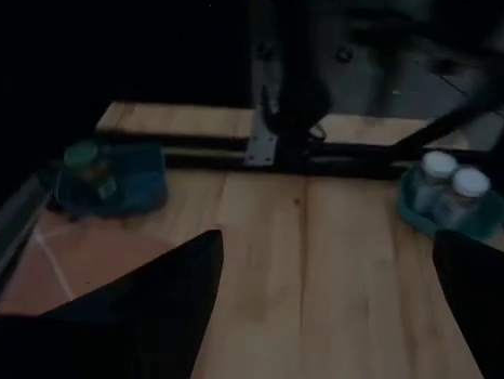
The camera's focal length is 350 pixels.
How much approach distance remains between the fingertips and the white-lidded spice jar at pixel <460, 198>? 36.9cm
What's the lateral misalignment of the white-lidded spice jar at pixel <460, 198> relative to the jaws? Right 21.8cm
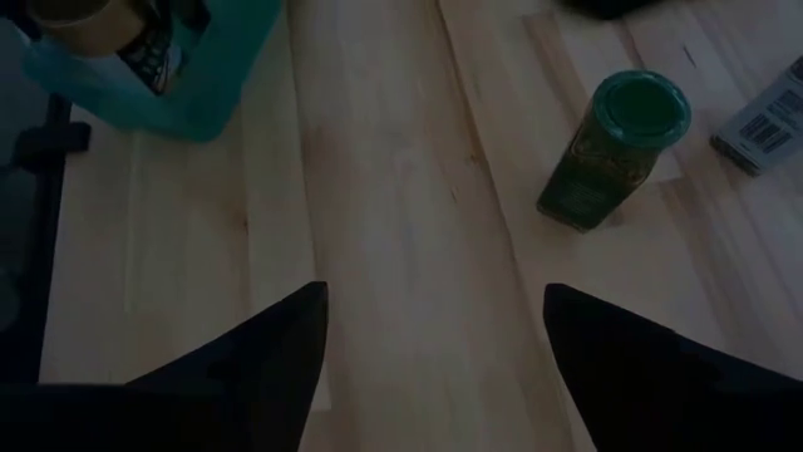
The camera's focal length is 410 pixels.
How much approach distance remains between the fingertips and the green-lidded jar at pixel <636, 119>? 10.2cm
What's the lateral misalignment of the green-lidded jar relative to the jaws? Right 9.9cm
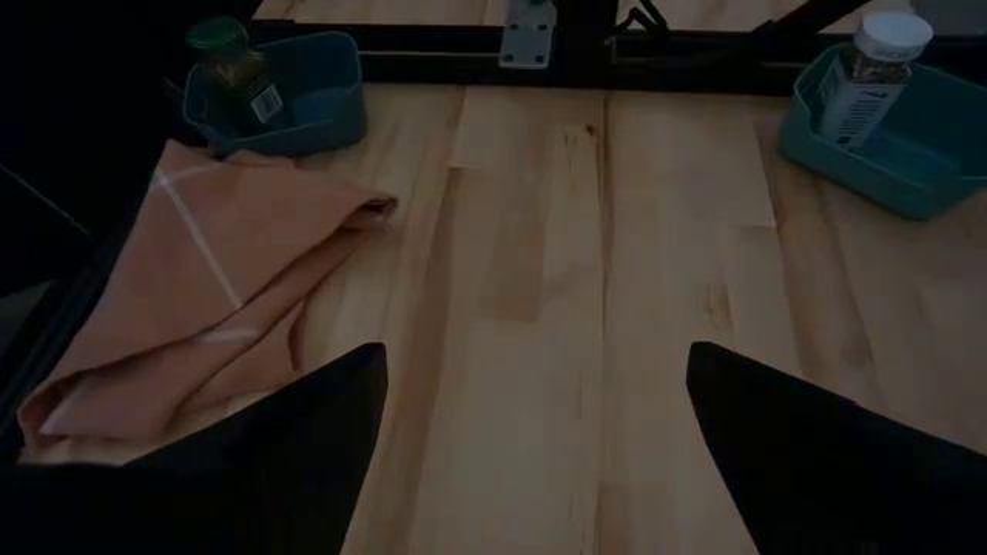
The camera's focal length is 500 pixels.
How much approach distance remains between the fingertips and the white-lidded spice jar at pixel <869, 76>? 30.5cm
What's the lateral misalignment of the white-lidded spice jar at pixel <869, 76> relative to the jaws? Right 26.8cm
